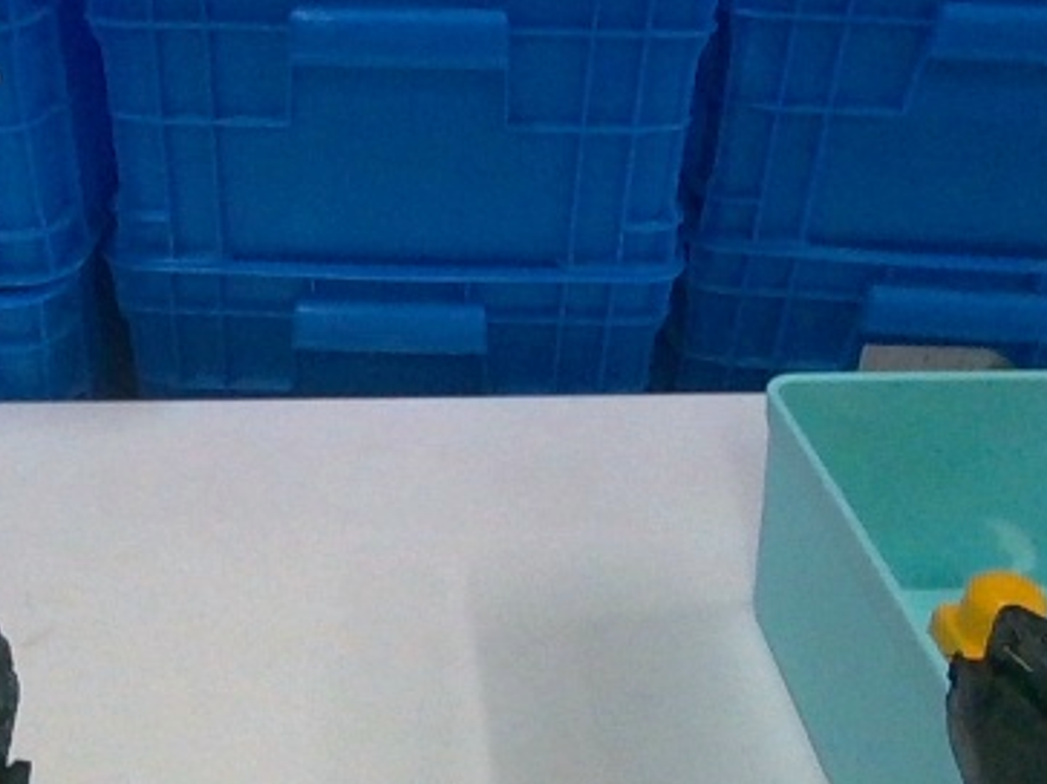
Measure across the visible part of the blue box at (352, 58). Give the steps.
Physical span ≈ 28.9 cm
Edge pixels: (104, 56), (695, 62)
Span in the image = √((695 - 104)² + (62 - 56)²) = 591 px
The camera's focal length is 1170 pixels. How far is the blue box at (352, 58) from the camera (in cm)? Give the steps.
Depth = focal length · physical span / span in the image = 1170 · 28.9 / 591 = 57.2 cm
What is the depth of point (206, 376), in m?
0.664
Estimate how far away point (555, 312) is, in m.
0.633
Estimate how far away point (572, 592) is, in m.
0.479
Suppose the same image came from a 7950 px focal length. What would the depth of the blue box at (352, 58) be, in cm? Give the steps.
Depth = focal length · physical span / span in the image = 7950 · 28.9 / 591 = 388.8 cm
